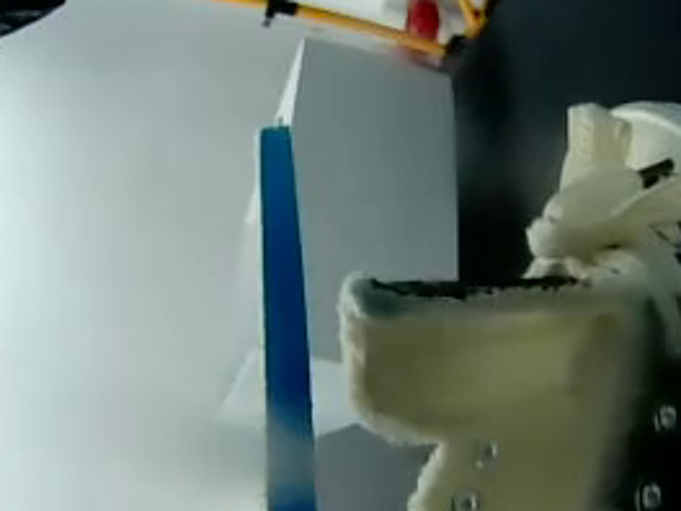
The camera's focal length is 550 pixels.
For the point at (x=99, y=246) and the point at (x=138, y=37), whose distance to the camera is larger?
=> the point at (x=138, y=37)
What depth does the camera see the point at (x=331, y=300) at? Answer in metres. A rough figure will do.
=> about 0.4 metres
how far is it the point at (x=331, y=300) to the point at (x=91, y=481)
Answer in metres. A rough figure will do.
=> about 1.3 metres
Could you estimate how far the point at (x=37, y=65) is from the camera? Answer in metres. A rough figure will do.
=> about 1.7 metres
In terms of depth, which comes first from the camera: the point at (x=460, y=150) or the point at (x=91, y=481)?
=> the point at (x=460, y=150)
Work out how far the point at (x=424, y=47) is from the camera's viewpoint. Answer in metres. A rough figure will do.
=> about 1.5 metres
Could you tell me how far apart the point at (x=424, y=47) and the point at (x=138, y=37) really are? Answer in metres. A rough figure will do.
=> about 1.1 metres
